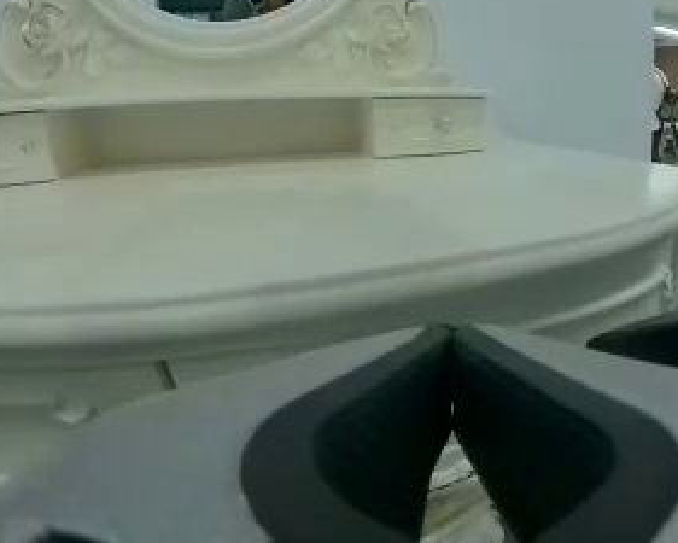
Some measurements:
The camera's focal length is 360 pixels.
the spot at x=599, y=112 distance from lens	62.4 cm
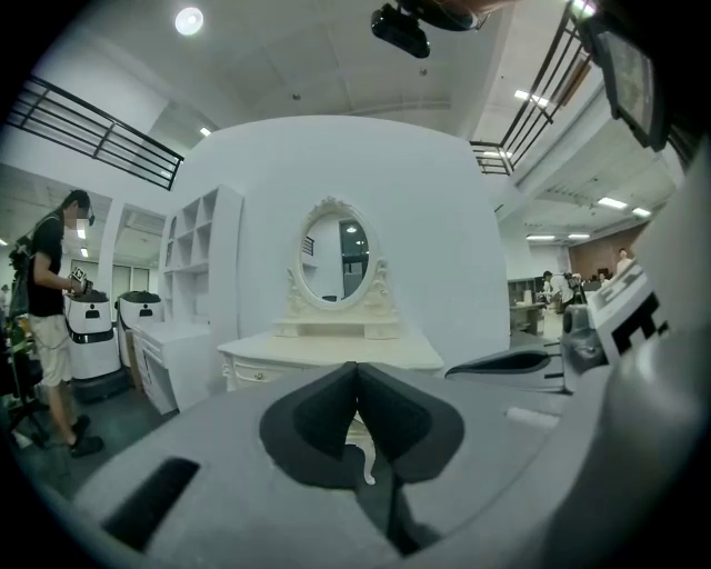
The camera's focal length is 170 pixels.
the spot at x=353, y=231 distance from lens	101.7 cm
